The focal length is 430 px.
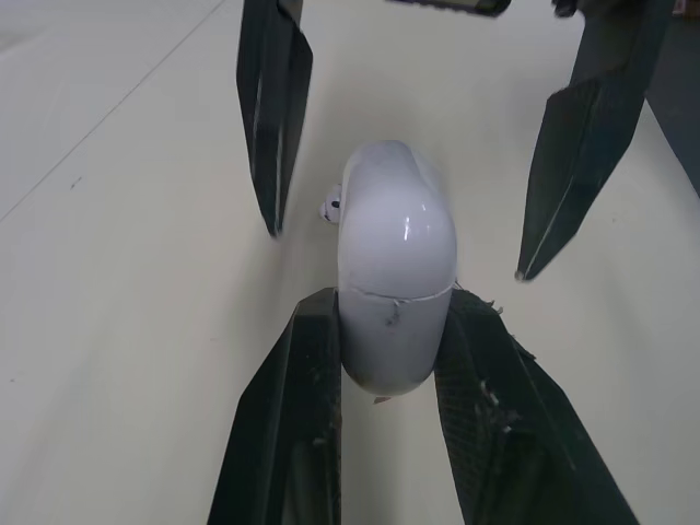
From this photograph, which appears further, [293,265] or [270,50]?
[293,265]

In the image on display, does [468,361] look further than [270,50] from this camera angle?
No

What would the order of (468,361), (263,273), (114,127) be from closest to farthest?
1. (468,361)
2. (263,273)
3. (114,127)

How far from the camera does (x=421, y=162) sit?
0.290 ft

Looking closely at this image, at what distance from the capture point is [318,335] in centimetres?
7.0

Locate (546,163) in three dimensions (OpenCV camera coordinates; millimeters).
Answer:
(52, -27, 114)

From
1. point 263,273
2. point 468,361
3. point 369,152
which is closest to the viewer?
point 468,361

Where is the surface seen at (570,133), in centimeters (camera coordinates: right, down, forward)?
(5.3, -3.1, 10.3)

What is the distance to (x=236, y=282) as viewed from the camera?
213 mm

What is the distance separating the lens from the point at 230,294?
20.8 centimetres

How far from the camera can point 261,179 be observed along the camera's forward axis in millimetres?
106

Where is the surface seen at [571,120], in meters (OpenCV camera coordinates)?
(0.054, -0.035, 0.104)

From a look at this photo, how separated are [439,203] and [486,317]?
0.068 ft

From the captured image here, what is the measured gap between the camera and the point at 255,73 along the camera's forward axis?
0.333ft

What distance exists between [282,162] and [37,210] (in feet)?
0.757

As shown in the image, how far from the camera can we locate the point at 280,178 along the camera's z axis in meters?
0.109

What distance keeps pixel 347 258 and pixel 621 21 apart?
0.282ft

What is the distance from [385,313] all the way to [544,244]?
0.056 meters

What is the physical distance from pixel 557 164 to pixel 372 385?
73 mm

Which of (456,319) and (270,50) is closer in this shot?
(456,319)

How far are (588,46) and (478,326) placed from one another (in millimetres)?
84

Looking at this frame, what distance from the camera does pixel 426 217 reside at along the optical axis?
7.0 cm

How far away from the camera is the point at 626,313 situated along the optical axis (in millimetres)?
192
